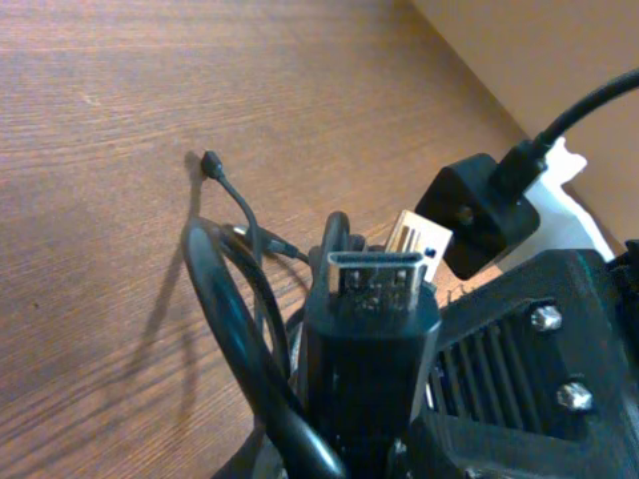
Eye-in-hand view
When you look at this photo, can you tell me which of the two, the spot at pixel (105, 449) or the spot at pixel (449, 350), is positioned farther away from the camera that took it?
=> The spot at pixel (105, 449)
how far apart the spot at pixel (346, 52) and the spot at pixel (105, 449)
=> 53.8 centimeters
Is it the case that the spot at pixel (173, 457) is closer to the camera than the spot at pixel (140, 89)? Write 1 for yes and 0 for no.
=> 1
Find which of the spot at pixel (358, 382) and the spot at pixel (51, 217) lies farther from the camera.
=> The spot at pixel (51, 217)
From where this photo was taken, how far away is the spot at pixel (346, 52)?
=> 59.5 centimeters
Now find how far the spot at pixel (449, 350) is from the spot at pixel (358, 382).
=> 5.9 centimeters
